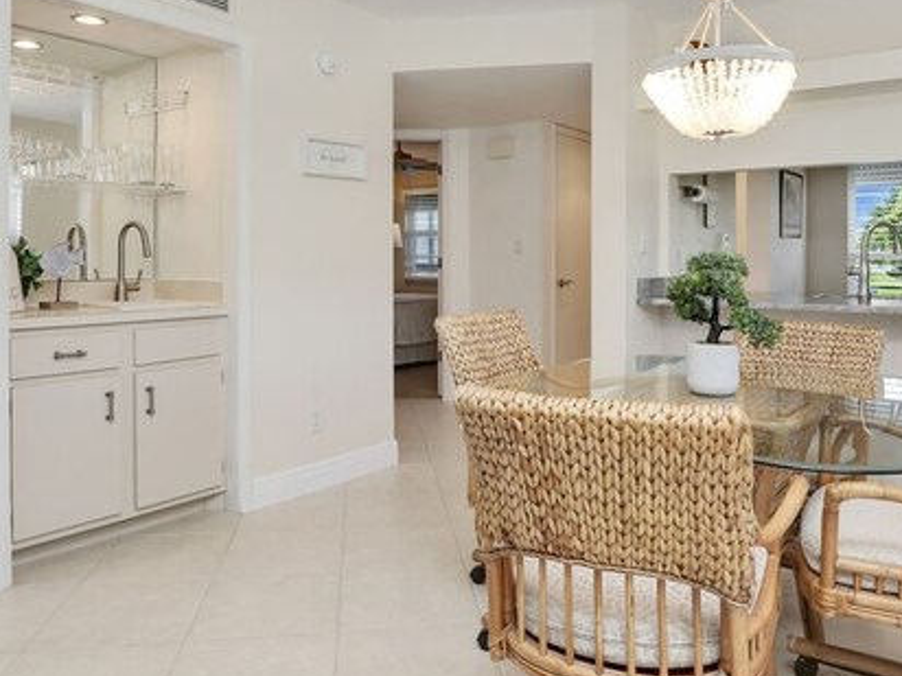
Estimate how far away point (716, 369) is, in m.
2.139
